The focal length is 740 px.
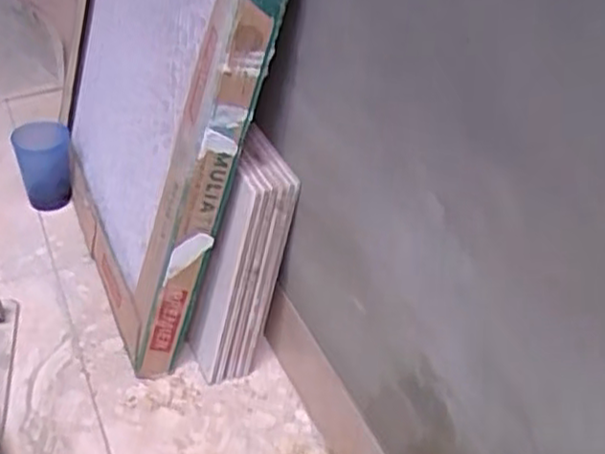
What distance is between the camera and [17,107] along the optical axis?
3.941 feet

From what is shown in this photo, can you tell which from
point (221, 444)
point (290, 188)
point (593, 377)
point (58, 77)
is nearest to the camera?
point (593, 377)

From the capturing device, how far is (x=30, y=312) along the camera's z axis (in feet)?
2.763

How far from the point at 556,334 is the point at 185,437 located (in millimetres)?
444

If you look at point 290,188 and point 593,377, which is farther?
point 290,188

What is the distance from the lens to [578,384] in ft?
1.272

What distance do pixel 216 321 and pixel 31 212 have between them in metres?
0.374

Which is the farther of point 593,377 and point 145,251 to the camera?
point 145,251

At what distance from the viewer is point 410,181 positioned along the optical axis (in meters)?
0.492

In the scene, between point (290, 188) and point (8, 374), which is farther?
point (8, 374)

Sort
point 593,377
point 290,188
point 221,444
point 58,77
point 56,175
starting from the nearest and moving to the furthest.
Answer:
point 593,377 < point 290,188 < point 221,444 < point 56,175 < point 58,77

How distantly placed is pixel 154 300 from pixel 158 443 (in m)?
0.140

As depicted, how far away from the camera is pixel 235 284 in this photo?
73.4cm

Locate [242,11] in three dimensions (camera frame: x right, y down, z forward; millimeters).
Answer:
(-50, -179, 617)

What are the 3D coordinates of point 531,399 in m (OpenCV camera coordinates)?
(0.131, 0.099, 0.424)

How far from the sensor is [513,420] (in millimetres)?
441

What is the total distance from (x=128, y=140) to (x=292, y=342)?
0.291 m

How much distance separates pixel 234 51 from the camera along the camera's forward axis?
2.004 ft

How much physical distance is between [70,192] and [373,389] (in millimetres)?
538

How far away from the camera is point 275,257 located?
717mm

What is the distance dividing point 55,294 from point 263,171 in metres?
0.356

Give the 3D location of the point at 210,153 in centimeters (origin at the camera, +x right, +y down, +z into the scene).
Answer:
(-8.1, -6.4, 65.0)

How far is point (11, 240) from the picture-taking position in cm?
94.6
